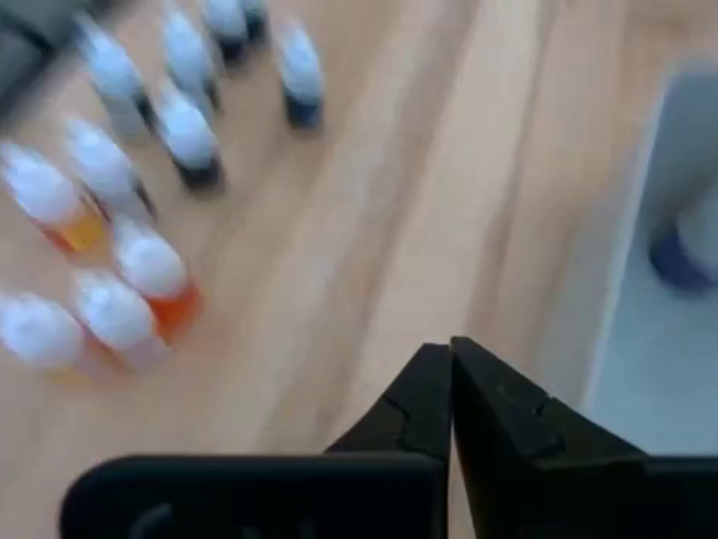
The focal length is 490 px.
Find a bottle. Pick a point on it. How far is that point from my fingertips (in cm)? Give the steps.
Where the fingertips would meet: pixel (450, 356), depth ~ 10.9 cm
Bottle: pixel (50, 199), depth ~ 16.7 cm
Forward = object depth - fingertip depth = 16.7 - 10.9 = 5.8 cm
Right of the fingertips ~ -13.3 cm
Down from the fingertips ~ -4.4 cm
Distance = sqrt(forward**2 + right**2 + down**2) = sqrt(5.8**2 + (-13.3)**2 + (-4.4)**2) = 15.2 cm
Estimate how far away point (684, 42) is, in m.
0.32
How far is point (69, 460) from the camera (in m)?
0.16
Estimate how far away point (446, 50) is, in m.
0.28
